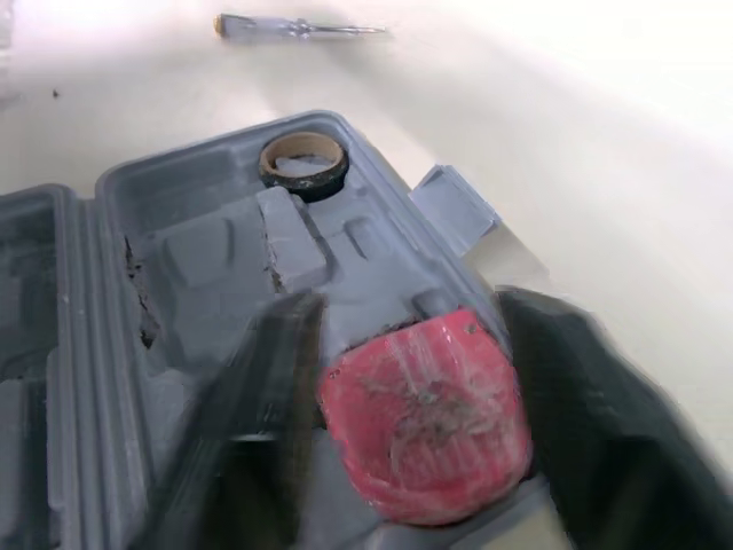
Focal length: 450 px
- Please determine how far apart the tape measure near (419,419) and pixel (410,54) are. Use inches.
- 9.6 inches
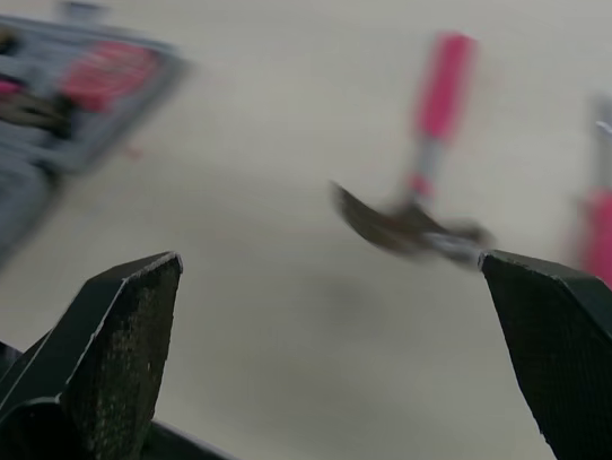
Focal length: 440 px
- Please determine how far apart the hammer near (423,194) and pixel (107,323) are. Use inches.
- 7.3 inches
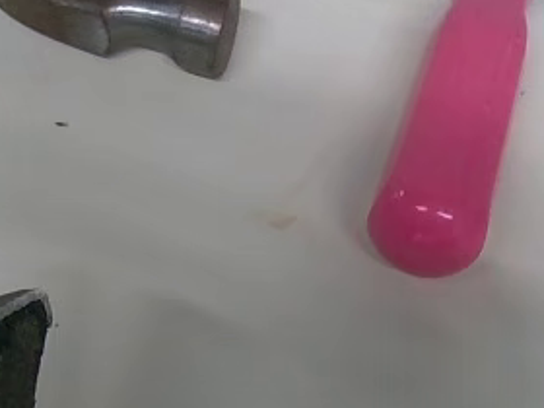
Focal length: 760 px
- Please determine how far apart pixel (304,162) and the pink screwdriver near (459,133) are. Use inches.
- 1.2 inches
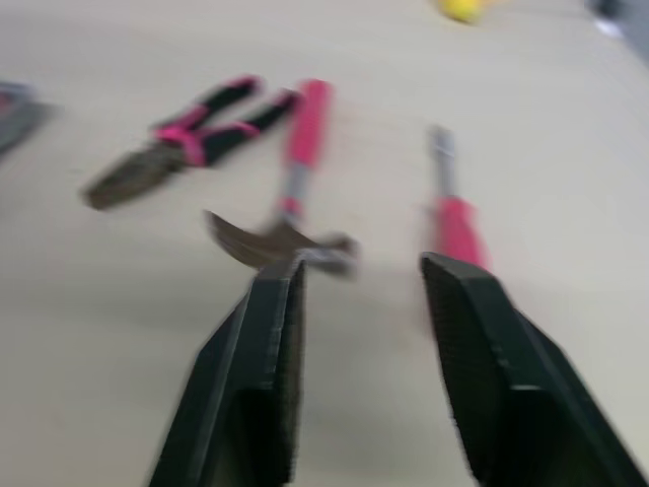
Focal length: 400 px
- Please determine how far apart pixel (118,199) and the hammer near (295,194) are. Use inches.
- 3.8 inches
